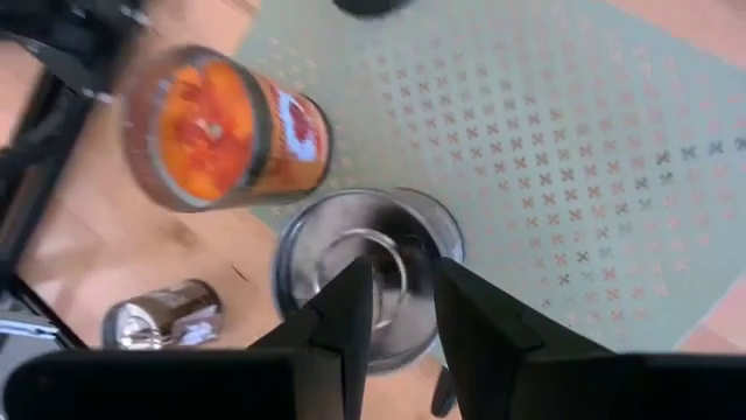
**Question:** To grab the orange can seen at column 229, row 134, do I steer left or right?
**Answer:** With the gripper as reference, the orange can seen at column 229, row 134 sits to the left.

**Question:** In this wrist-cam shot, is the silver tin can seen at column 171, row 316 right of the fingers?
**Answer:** Nope

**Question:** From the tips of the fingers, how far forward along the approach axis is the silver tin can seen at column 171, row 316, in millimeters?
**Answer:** The fingertips would come level with the silver tin can seen at column 171, row 316 after a forward move of 208 mm.

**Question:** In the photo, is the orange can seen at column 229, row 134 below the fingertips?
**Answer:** Nope.

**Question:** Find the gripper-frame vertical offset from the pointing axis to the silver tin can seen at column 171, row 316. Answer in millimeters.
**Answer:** The up/down offset of the silver tin can seen at column 171, row 316 from the tool axis, in the gripper's frame, is 171 mm down.

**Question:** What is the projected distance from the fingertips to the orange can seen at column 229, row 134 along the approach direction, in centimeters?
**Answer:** The fingertips would come level with the orange can seen at column 229, row 134 after a forward move of 9.2 cm.

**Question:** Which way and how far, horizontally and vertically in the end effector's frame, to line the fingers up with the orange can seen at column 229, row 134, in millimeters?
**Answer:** The sideways and vertical offset from the gripper's axis to the orange can seen at column 229, row 134 is 81 mm left and 24 mm up.

